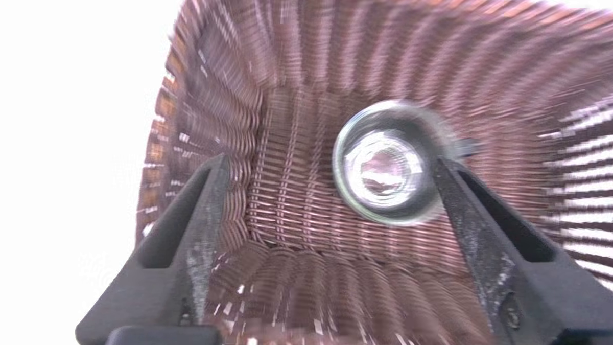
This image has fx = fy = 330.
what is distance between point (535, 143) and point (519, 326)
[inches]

Looks like 9.4 in.

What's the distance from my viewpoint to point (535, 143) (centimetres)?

Around 26.3 cm.

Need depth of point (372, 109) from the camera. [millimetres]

213 mm.

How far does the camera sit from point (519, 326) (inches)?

The camera is 3.0 in from point (519, 326).

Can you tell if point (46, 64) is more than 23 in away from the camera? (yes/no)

no

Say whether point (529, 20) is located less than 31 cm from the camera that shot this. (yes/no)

yes

